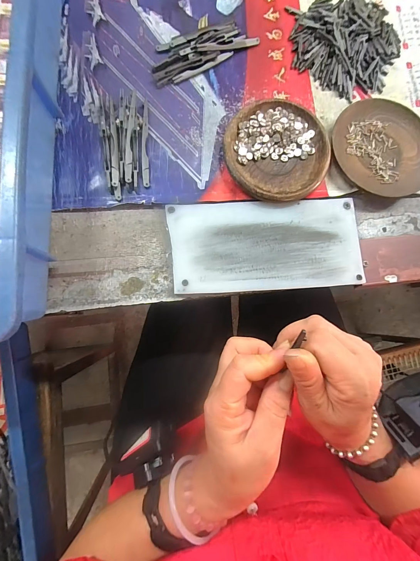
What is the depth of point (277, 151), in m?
0.276
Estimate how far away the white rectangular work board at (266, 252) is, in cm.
27.6
